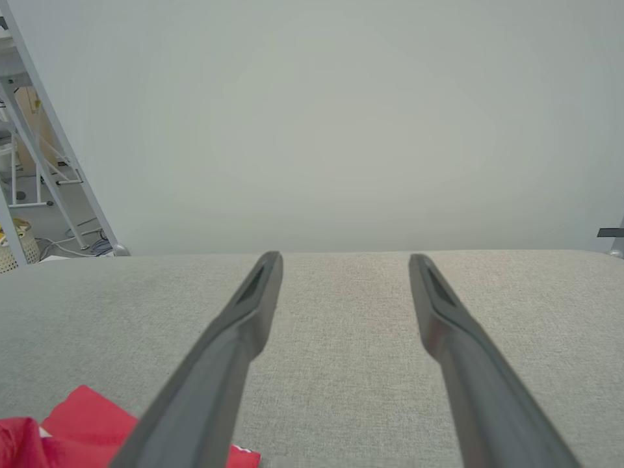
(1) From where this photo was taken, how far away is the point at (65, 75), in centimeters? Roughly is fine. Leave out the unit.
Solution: 68
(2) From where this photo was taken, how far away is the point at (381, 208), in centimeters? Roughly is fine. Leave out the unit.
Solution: 66
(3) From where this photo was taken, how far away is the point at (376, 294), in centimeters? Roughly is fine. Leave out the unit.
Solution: 39
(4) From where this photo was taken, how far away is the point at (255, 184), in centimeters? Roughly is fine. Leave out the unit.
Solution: 70
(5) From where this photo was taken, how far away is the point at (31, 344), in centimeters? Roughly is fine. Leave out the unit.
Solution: 39
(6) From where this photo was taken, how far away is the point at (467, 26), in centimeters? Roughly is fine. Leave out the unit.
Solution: 47
